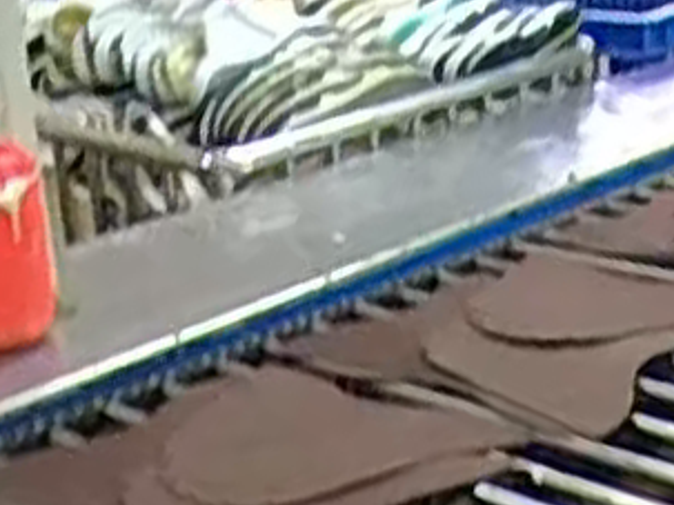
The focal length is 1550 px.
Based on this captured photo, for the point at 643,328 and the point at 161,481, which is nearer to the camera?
the point at 161,481

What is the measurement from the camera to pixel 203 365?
1.31 metres

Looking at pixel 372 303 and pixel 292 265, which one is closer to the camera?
pixel 372 303

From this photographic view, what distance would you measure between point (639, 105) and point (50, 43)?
0.79 meters

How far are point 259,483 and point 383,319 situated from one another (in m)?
0.34

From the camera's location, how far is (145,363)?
4.262 ft

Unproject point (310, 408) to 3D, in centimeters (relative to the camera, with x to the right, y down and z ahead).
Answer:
(-2.1, 12.1, 120.2)

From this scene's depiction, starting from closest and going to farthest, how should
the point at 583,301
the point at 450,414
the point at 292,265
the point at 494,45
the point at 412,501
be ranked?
the point at 412,501
the point at 450,414
the point at 583,301
the point at 292,265
the point at 494,45

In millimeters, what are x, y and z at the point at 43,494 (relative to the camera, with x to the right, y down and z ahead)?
(-202, 167, 1071)

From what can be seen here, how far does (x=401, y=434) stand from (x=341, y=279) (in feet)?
1.04

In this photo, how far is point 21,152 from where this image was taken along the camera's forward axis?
1.33m

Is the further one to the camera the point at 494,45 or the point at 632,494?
the point at 494,45

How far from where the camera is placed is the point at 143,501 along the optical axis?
3.457 feet

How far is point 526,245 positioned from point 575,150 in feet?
1.05

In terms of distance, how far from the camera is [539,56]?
2.10 m

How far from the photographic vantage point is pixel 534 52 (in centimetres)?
210.2

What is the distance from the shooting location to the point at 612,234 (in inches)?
59.85

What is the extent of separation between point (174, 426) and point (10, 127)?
379 millimetres

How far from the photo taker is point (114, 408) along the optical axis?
1260 mm

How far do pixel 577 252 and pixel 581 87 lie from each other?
0.65m

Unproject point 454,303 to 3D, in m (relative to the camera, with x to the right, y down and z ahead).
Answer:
(0.107, 0.046, 1.405)

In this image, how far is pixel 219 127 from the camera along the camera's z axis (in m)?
1.91

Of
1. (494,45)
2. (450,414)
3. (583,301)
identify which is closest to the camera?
(450,414)
